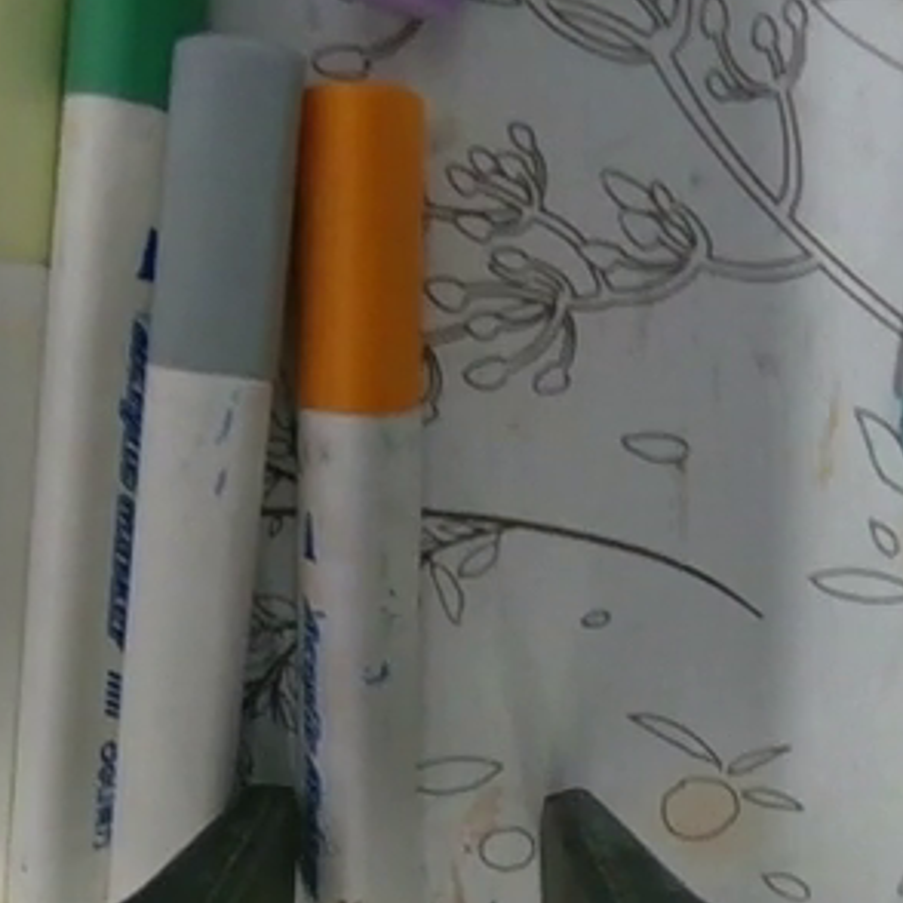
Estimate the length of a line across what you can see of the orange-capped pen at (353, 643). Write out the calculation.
Physical size ≈ 1.2 cm
Endpoints: (305, 643), (419, 643)
Size in the image = 419 - 305 = 114 px
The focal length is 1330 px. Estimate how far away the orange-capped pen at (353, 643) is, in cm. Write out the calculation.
Distance from the camera = focal length · physical size / size in the image = 1330 · 1.2 / 114 = 14.0 cm
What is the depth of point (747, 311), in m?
0.14
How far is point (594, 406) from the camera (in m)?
0.14
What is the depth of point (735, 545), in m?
0.14
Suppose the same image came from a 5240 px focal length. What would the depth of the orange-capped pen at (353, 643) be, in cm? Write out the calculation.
Distance from the camera = focal length · physical size / size in the image = 5240 · 1.2 / 114 = 55.2 cm
